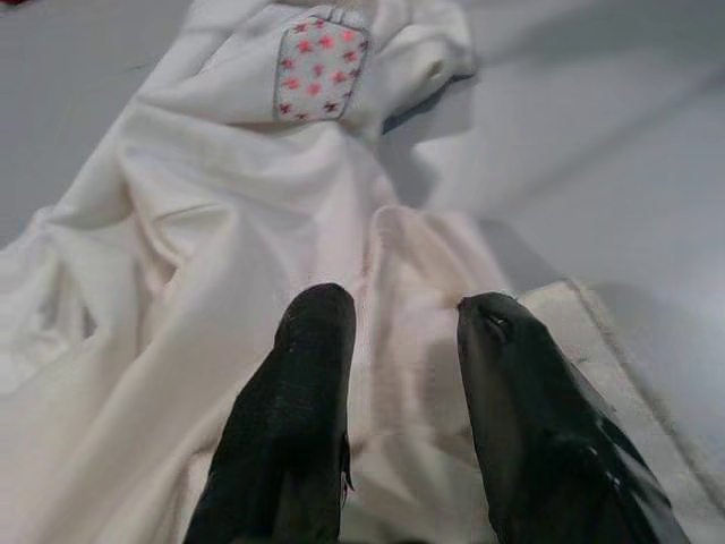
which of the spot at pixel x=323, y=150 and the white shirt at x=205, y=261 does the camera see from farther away spot at pixel x=323, y=150
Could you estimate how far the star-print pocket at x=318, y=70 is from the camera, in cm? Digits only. 19
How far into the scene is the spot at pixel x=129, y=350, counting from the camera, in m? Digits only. 0.14
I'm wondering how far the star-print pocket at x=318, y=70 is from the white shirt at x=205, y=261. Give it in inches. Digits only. 4
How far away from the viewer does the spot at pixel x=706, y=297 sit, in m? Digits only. 0.15
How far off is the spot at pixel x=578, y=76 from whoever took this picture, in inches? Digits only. 8
